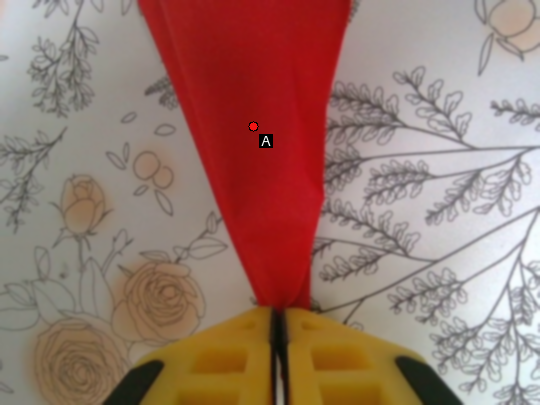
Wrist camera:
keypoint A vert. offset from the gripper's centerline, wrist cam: Up: 5.2 cm.
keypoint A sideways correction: Left: 0.7 cm.
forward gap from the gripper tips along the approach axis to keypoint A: 1.9 cm.
